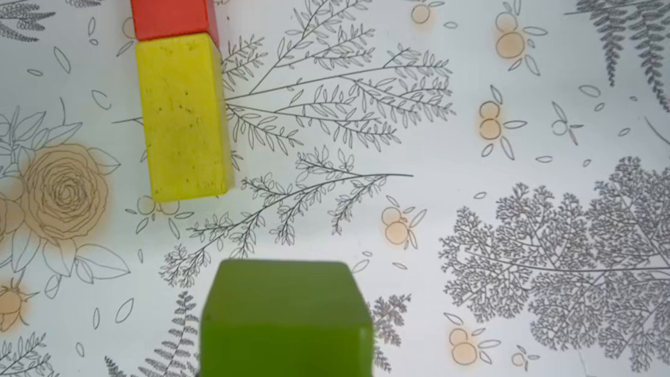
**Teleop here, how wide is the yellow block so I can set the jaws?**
0.032m

